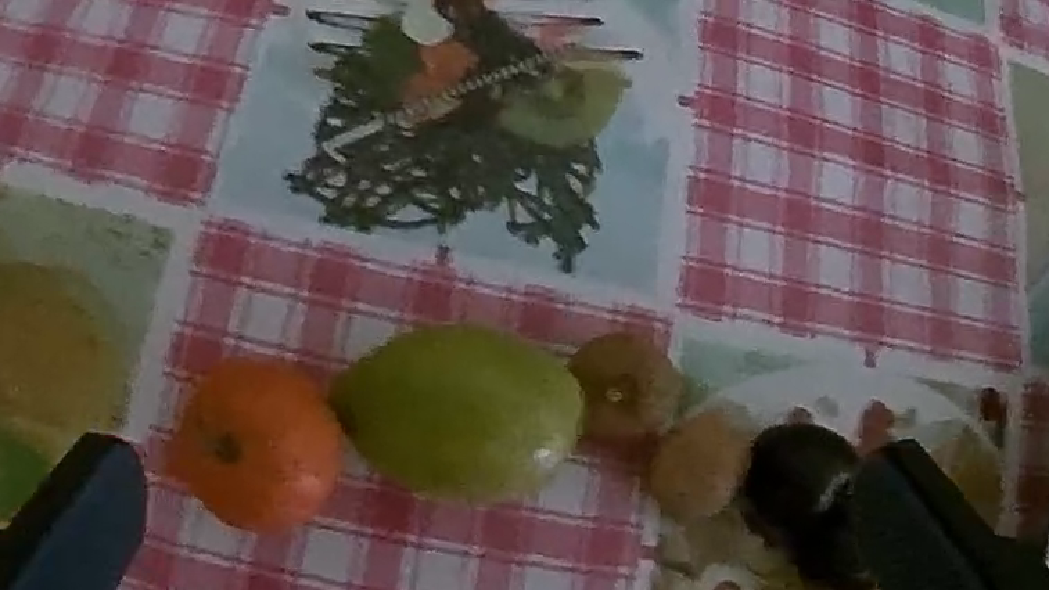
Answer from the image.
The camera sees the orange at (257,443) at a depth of 16.0 centimeters.
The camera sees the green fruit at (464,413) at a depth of 16.7 centimeters.
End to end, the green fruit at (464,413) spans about 5.2 centimeters.
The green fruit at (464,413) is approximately 3.6 centimeters in width.
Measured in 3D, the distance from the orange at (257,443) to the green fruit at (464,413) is 4.2 centimeters.
